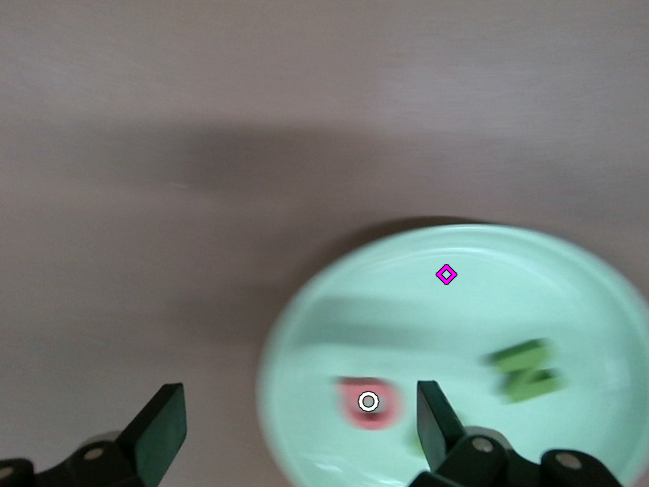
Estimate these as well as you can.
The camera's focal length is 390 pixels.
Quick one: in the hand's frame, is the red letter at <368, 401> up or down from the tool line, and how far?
Down: 0.038 m.

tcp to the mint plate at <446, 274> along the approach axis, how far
About 0.042 m.

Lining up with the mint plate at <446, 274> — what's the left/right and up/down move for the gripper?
Right: 0.073 m and up: 0.040 m.

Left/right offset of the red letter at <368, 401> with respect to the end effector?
Right: 0.035 m.

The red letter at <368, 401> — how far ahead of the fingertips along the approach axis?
About 0.058 m.

